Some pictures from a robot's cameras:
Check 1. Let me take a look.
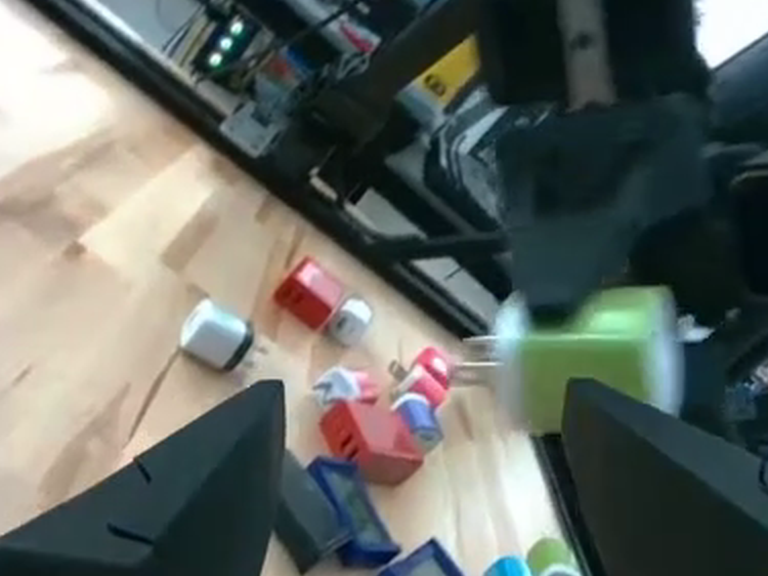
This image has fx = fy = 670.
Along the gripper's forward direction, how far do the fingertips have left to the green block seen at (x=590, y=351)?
roughly 2.9 cm
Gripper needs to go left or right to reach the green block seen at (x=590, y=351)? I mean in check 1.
right
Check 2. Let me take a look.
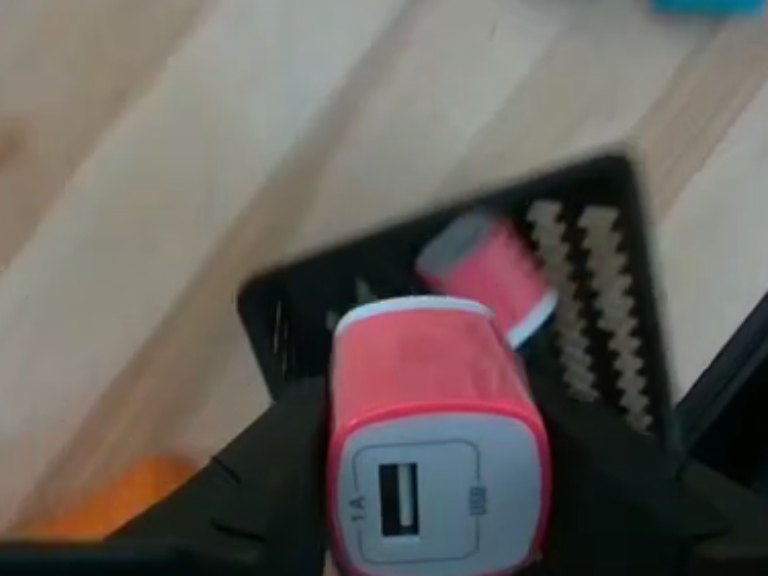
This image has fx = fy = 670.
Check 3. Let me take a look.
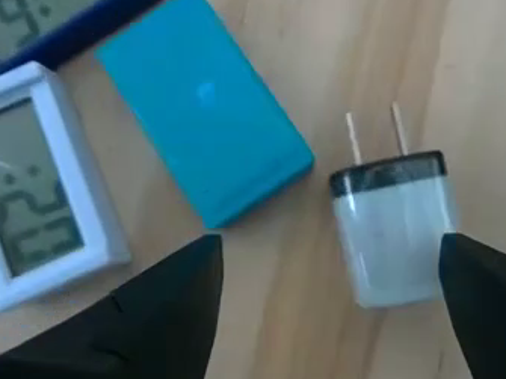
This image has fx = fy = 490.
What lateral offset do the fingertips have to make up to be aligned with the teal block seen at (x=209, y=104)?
3.3 cm left
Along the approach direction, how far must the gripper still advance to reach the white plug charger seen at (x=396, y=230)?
roughly 0.9 cm
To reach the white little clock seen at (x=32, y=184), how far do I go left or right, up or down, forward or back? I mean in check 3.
8.2 cm left / 0.4 cm up / 2.9 cm forward
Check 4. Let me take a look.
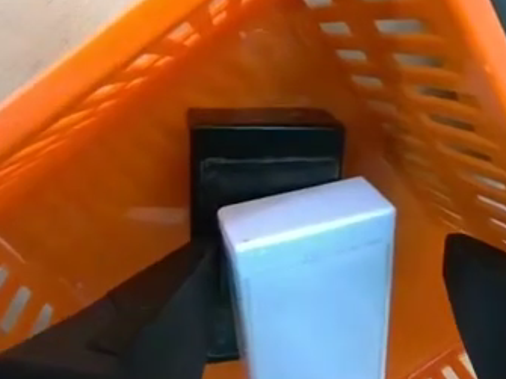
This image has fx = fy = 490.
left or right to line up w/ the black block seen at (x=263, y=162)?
left
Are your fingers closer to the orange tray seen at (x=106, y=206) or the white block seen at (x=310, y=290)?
the white block
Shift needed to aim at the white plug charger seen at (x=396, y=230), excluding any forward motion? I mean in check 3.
1.5 cm right / 0.1 cm up
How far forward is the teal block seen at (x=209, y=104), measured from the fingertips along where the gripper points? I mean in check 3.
roughly 3.5 cm
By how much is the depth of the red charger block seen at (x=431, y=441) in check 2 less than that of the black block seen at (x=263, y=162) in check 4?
2.4 cm
